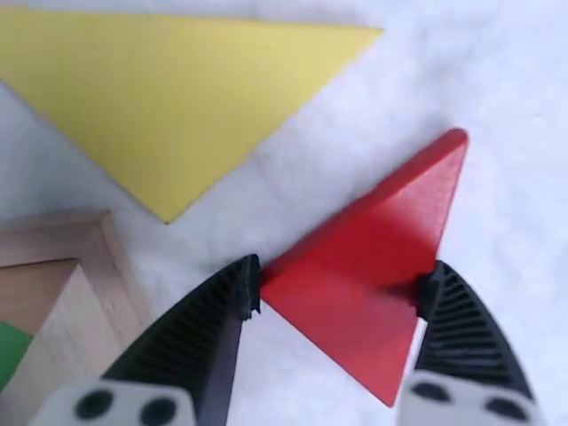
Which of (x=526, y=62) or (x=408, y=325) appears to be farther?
(x=408, y=325)

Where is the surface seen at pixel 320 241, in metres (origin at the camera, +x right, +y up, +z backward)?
(0.008, -0.008, -0.108)

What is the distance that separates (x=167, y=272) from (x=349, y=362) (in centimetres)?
6.4

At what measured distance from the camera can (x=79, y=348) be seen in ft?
0.44

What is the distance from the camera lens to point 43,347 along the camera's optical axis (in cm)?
13.3

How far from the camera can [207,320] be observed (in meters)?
0.10

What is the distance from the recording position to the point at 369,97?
0.318ft

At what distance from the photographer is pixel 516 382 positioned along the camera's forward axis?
7.8 cm

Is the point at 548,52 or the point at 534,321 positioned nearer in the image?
the point at 548,52

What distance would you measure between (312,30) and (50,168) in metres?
0.08

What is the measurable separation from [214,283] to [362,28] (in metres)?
0.07

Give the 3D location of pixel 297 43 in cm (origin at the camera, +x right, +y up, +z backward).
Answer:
(0.1, 3.8, -8.9)

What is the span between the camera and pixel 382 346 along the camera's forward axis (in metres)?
0.13

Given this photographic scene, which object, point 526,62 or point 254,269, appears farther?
point 254,269

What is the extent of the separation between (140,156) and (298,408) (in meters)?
0.11

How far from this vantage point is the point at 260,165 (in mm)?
106

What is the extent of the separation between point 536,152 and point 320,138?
0.180 ft

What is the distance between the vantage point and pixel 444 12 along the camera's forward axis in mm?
88

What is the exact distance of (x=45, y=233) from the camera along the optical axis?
0.360 feet

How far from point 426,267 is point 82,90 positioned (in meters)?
0.10

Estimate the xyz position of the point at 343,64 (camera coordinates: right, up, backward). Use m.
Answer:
(0.012, 0.034, -0.092)
